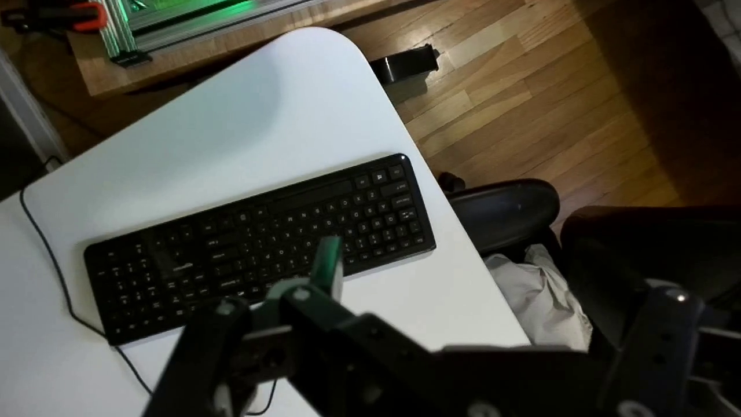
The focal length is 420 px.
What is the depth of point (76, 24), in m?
0.527
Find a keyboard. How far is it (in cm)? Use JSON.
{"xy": [255, 249], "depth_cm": 56.4}
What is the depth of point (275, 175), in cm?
57.7
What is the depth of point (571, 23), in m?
1.368
